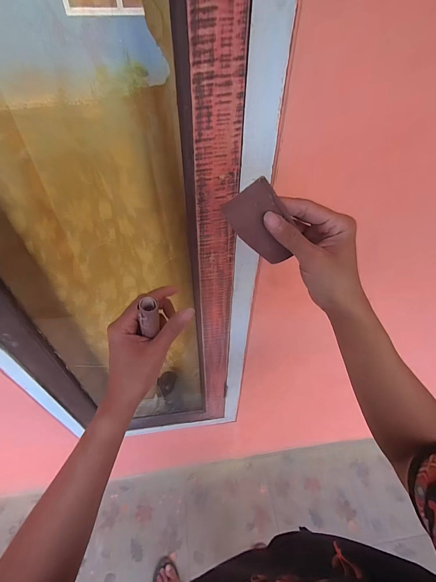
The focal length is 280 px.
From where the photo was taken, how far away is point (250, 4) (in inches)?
10.11

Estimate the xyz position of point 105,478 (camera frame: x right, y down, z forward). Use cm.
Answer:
(-13.4, 22.1, 33.6)

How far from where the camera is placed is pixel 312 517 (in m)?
1.268

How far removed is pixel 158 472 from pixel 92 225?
1.282 meters

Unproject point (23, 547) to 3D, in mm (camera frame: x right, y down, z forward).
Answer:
(-192, 254, 281)

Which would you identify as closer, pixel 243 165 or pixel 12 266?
pixel 243 165

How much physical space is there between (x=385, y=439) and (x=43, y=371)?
0.677 meters

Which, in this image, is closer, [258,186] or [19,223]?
[258,186]

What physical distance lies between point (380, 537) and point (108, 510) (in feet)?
3.795

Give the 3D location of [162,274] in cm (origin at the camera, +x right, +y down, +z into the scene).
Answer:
(-11.6, -3.5, 59.2)

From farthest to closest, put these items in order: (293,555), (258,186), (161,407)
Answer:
1. (161,407)
2. (293,555)
3. (258,186)

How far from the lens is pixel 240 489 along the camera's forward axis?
53.16 inches

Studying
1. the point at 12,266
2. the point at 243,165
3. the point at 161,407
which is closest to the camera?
the point at 243,165

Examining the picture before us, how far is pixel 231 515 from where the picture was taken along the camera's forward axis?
125.6 centimetres

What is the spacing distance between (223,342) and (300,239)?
16.20 inches

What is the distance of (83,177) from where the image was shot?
0.488 meters

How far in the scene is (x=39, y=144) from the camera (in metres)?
0.432

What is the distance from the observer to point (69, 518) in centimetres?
30.5

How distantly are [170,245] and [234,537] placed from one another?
1319 millimetres

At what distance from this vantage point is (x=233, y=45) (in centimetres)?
27.7

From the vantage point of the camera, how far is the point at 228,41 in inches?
10.79

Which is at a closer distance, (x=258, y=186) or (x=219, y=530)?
(x=258, y=186)

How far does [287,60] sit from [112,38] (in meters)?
0.211
